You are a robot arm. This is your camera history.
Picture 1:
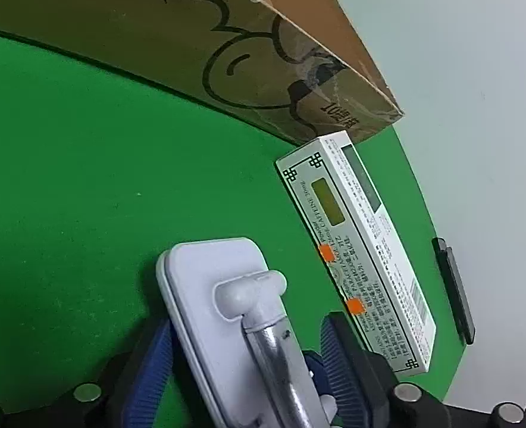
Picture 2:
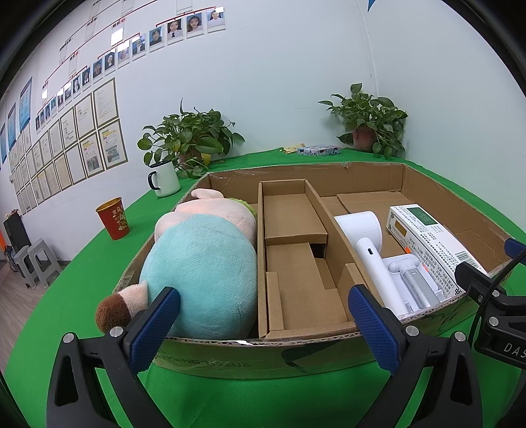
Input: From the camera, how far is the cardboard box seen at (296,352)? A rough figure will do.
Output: 0.11 meters.
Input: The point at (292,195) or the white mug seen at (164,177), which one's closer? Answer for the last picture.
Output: The point at (292,195).
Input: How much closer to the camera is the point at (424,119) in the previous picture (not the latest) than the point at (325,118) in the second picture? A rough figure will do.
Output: 0.40 meters.
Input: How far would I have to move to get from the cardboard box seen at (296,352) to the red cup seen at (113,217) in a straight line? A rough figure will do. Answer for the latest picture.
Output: 0.52 meters.
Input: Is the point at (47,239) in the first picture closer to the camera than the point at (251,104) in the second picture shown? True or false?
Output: True.
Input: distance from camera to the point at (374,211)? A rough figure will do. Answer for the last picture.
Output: 0.36 meters.
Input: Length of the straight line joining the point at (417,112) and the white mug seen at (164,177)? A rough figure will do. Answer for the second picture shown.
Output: 1.18 meters.
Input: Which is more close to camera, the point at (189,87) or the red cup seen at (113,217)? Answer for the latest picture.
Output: The red cup seen at (113,217).
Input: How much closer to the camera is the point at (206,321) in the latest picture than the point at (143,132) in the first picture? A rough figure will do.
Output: 0.03 meters.
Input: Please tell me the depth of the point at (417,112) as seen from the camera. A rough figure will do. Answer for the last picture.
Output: 0.65 meters.
